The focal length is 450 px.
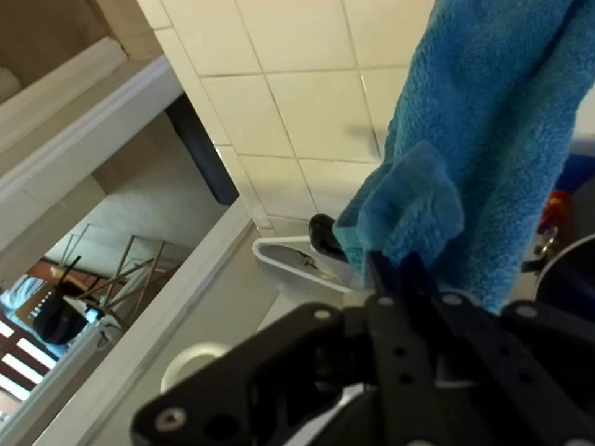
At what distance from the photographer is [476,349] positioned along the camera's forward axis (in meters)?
0.097

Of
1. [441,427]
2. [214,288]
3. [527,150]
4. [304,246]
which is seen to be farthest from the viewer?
[214,288]

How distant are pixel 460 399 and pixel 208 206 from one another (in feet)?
9.594

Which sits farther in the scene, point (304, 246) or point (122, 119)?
point (122, 119)

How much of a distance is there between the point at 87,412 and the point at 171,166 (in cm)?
226.2

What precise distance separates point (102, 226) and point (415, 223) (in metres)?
4.329

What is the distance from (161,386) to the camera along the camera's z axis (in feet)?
2.318

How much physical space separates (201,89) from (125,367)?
0.460 metres

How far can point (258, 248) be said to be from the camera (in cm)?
62.3

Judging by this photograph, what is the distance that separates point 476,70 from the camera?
0.173 metres

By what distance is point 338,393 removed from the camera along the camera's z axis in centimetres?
12.8

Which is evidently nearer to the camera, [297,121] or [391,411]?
[391,411]

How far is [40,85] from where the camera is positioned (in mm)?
1864

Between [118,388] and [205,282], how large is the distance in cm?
22.1

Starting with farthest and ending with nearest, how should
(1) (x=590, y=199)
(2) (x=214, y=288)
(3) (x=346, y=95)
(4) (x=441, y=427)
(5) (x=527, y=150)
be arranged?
(2) (x=214, y=288) → (3) (x=346, y=95) → (1) (x=590, y=199) → (5) (x=527, y=150) → (4) (x=441, y=427)

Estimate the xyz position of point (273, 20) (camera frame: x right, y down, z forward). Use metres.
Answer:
(-0.024, -0.198, 0.444)

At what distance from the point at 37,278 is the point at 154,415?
17.898 feet

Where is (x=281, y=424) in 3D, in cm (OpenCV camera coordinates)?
(-0.4, 4.8, 10.7)

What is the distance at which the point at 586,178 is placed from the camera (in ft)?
1.204

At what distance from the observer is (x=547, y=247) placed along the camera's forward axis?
32.7cm

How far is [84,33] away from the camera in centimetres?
227.9

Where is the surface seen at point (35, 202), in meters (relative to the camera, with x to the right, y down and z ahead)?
(-0.856, -0.068, 1.520)

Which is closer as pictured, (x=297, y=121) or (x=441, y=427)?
(x=441, y=427)
